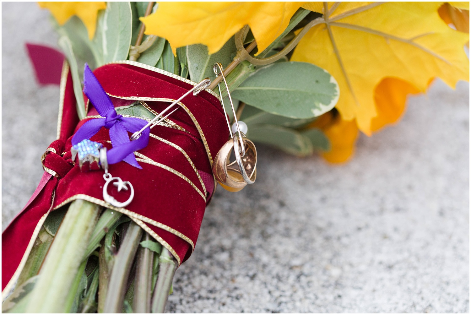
Operator: How wide does the hand have to open to take the silver pendant in centimeters? Round it.
Robot: 1
Operator: Please check if the purple satin ribbon bow's width goes beyond 4 centimeters.
Robot: No.
Operator: how long is the thing, the silver safety pin near (232,105)
Give it in centimeters. Round it.
Robot: 4
Operator: Need the purple satin ribbon bow's length. Give it in centimeters. Round it.
Robot: 4
